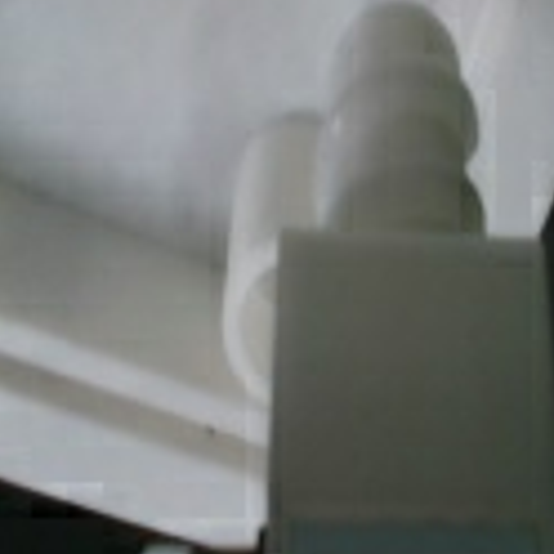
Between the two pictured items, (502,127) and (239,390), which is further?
(239,390)

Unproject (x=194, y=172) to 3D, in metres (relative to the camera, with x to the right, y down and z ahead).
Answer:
(-0.021, -0.015, 0.184)

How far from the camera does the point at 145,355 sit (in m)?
0.18

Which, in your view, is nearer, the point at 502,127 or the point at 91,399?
the point at 502,127

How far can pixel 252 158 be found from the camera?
174mm

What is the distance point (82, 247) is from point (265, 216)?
5.2 centimetres

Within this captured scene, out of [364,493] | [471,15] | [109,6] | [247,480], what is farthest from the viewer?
[247,480]

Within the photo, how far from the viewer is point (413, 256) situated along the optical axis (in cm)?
7.2

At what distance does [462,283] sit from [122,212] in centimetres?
13.4

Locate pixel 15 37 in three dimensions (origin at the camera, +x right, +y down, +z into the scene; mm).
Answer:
(-60, -31, 171)

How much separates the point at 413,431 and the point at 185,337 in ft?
0.40

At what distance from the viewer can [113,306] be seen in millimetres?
181

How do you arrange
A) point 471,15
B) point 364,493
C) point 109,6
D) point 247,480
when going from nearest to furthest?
point 364,493 < point 471,15 < point 109,6 < point 247,480

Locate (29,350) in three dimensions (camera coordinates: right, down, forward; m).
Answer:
(-0.058, 0.010, 0.175)

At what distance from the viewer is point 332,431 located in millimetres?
68

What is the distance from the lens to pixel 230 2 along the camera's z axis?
16.3cm

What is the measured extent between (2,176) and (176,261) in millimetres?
44

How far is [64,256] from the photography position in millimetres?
183

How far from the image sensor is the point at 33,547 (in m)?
0.26

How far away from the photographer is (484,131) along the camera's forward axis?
0.14m

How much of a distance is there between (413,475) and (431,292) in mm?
11

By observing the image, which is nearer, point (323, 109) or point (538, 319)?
point (538, 319)

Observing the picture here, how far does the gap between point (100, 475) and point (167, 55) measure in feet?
0.21
